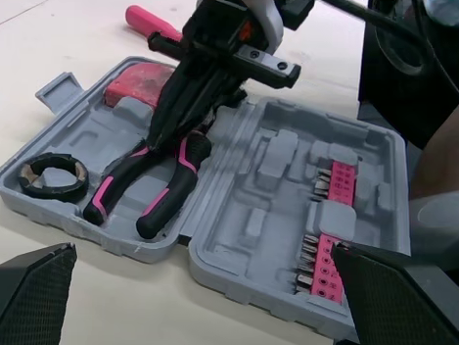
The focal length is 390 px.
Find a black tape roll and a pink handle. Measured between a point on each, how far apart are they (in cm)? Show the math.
Black tape roll: pixel (70, 193), depth ≈ 24.0 cm
Pink handle: pixel (147, 24), depth ≈ 43.4 cm
Offset across the image ≈ 20.9 cm
Depth offset = 43.4 - 24.0 = 19.4 cm
Straight-line distance = √(offset across the image² + depth offset²) = √(20.9² + 19.4²) = 28.5 cm
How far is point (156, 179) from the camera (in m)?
0.264
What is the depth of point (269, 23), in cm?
23.7
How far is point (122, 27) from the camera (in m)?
0.456
